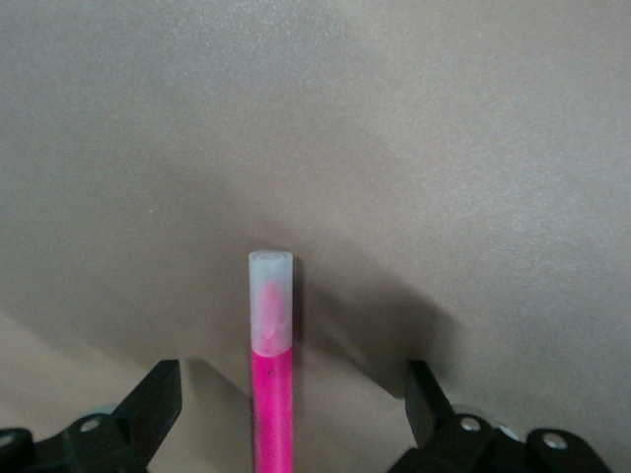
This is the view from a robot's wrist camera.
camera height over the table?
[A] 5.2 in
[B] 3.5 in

A

